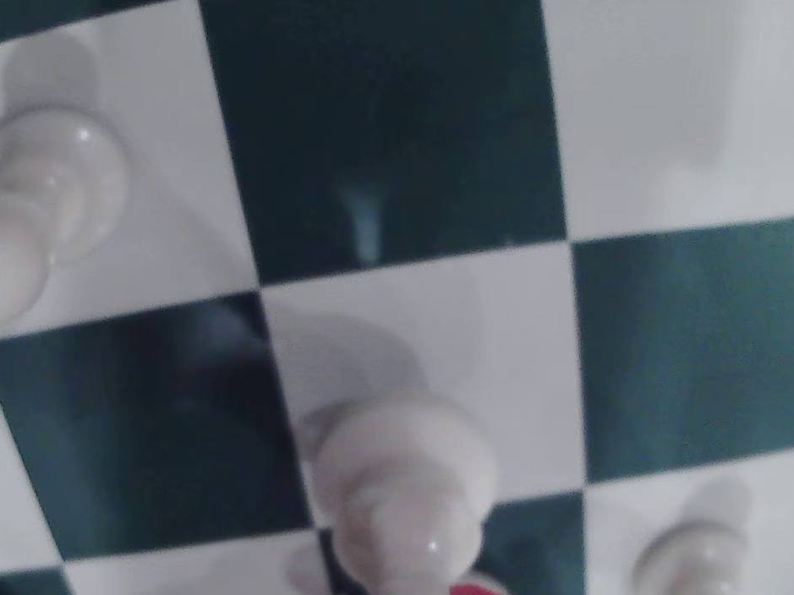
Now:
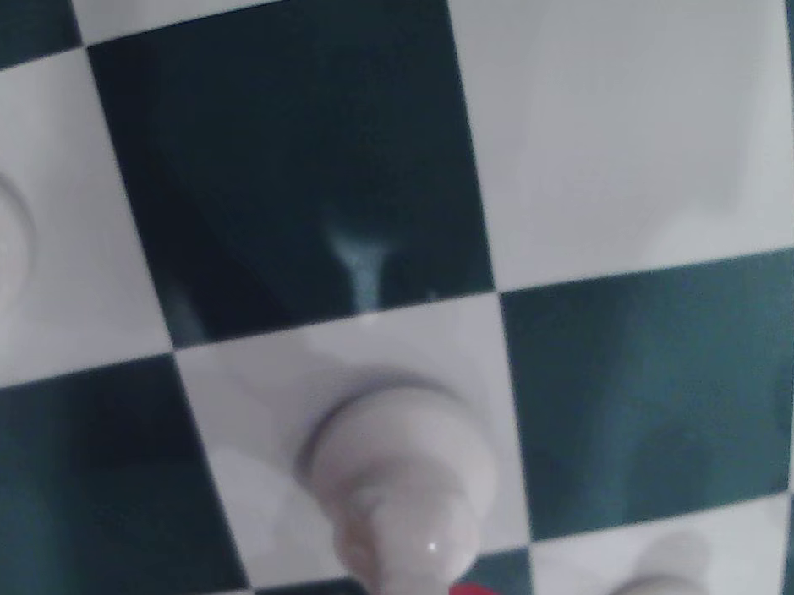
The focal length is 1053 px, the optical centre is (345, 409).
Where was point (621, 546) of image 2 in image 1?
[669, 490]
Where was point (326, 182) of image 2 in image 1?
[417, 131]
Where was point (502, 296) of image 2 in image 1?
[573, 245]
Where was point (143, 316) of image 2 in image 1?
[233, 253]
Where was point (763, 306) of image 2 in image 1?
out of view
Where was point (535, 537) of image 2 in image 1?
[590, 479]
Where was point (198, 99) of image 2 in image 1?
[301, 47]
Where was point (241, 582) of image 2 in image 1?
[305, 521]
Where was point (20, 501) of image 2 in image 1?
[93, 439]
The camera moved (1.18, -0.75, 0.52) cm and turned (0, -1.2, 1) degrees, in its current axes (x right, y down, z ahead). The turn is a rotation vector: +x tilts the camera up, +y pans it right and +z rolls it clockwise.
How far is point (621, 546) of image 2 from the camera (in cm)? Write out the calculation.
Match in image 1: (669, 490)
Lens distortion: too large to triangulate
Estimated depth ≈ 13.5 cm
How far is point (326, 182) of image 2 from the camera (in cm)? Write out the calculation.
Match in image 1: (417, 131)
Lens distortion: too large to triangulate
Estimated depth ≈ 10.8 cm
